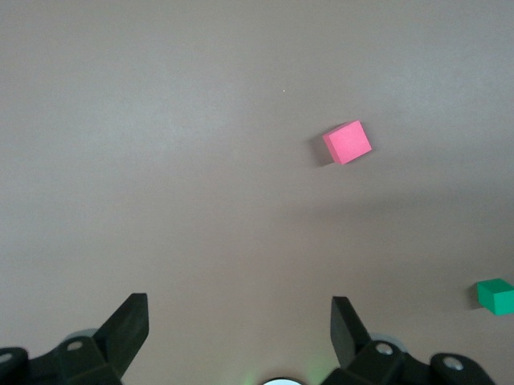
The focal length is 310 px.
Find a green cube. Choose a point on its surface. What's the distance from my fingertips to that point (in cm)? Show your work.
Where the fingertips would meet: at (239, 313), depth ~ 16.4 cm
Green cube: at (495, 295), depth ~ 61.9 cm
Ahead = object depth - fingertip depth = 61.9 - 16.4 = 45.5 cm
Right of the fingertips ~ 48.4 cm
Down from the fingertips ~ 13.8 cm
Total distance = sqrt(ahead**2 + right**2 + down**2) = sqrt(45.5**2 + 48.4**2 + 13.8**2) = 67.8 cm
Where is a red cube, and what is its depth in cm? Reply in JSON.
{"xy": [348, 142], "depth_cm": 55.5}
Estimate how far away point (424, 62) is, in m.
0.583
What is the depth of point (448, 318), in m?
0.681
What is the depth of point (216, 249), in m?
0.661
